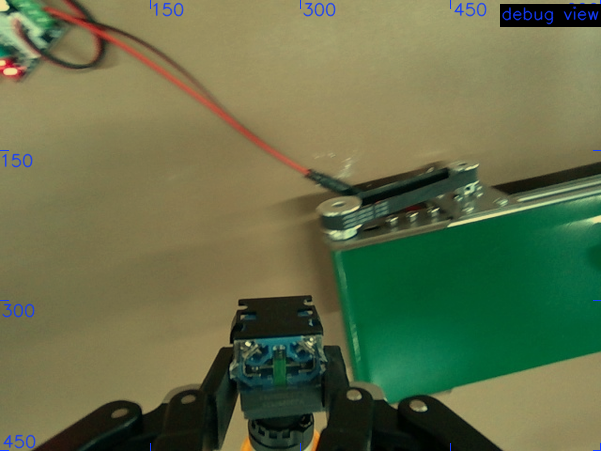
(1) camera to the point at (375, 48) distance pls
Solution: Roughly 10.0 inches
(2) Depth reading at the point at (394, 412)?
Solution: Roughly 4.5 inches
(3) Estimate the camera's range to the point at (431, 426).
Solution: Roughly 3.9 inches
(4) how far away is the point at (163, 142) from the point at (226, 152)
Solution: Roughly 1.8 inches
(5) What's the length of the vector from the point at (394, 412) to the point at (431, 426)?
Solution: Roughly 0.6 inches
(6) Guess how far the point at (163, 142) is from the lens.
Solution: Roughly 10.3 inches
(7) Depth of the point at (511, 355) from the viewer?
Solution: Roughly 11.5 inches
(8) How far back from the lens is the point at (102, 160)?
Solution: Roughly 10.2 inches
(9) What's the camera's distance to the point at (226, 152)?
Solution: Roughly 10.6 inches
